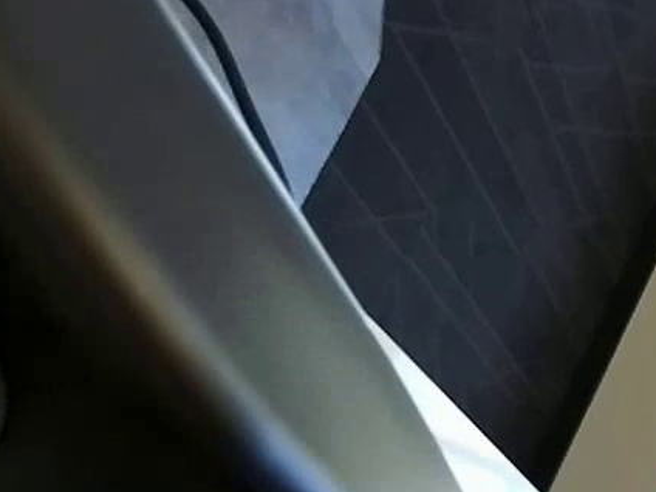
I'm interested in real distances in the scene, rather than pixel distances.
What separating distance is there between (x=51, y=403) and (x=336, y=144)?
1.96m

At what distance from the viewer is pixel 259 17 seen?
1.91 metres

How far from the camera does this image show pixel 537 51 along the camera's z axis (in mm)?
2841

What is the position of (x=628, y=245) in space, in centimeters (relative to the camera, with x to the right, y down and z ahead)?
(107.8, -0.3, 400.1)

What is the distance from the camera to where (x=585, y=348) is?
4015mm

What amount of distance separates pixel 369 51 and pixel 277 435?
213.1cm

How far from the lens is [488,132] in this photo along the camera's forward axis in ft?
9.08

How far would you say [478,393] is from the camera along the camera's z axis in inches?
129.71

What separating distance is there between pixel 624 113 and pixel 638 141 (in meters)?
0.24

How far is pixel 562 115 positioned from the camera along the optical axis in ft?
10.16

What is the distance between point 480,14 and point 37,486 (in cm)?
233.3

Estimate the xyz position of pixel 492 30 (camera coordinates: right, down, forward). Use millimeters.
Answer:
(380, -492, 2616)

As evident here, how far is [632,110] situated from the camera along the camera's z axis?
11.621 ft

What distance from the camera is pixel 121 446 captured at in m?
0.32

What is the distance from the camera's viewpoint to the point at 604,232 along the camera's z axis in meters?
3.74

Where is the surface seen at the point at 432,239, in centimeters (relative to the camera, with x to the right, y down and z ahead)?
(25.4, -1.6, 273.2)
